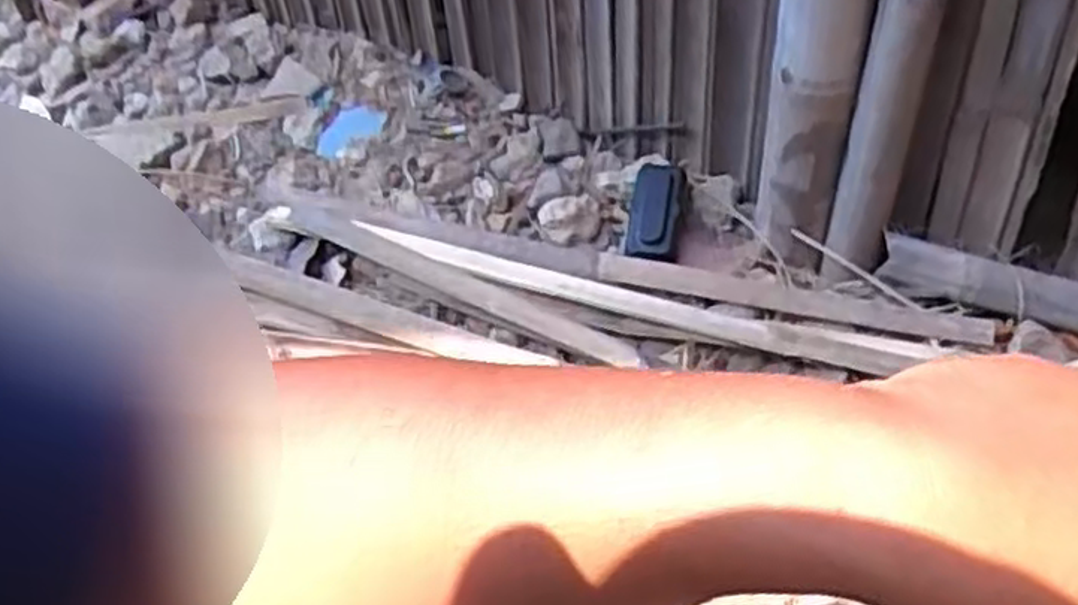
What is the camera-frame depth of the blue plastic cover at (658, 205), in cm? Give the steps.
Edge pixels: (663, 162), (647, 259)
True size parallel to the image plane ~ 9.7 cm
Size in pixels = sqrt((663 - 647)**2 + (259 - 162)**2) = 98 px
Focal length ~ 1010 px
Depth = focal length * true size / size in pixels = 1010 * 9.7 / 98 = 100.0 cm
